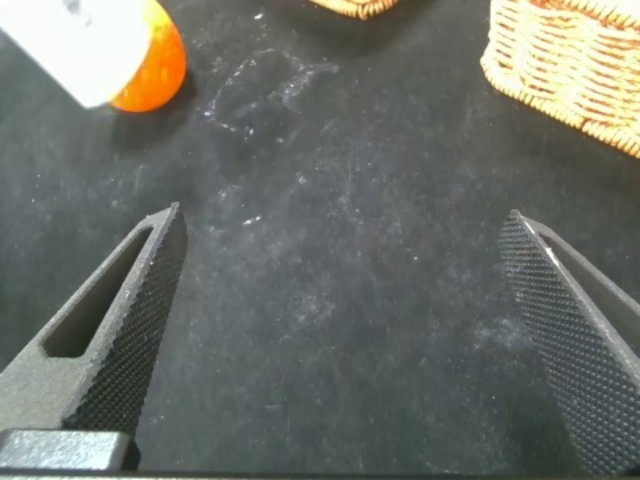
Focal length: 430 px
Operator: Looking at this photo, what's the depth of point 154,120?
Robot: 31.2 centimeters
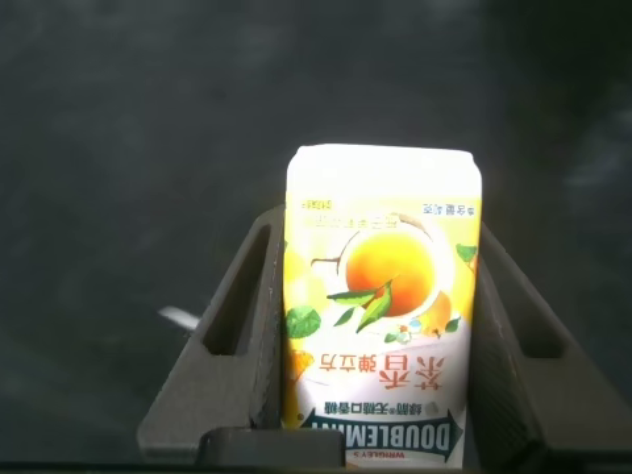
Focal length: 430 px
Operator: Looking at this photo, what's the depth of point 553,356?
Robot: 8.0 centimeters
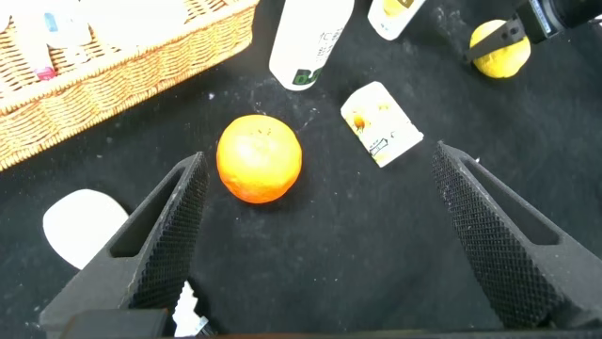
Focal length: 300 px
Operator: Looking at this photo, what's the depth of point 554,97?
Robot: 45.8 centimeters
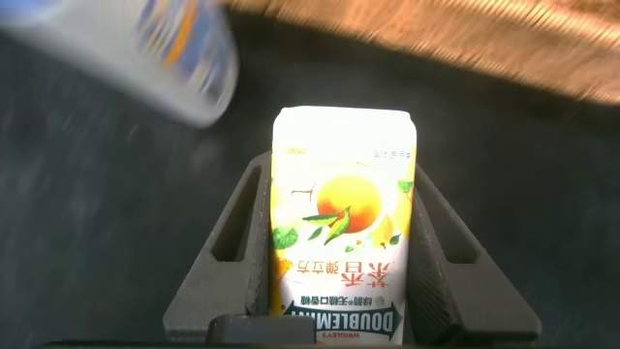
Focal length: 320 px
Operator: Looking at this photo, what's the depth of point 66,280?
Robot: 20.1 centimeters
